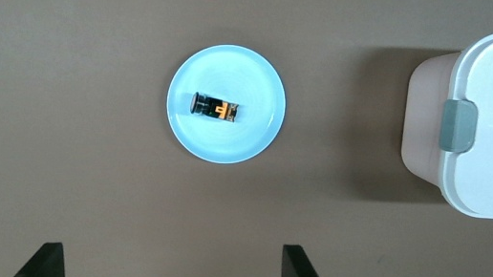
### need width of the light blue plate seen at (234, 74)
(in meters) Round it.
0.19 m

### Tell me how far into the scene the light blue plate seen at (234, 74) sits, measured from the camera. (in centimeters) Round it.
59 cm

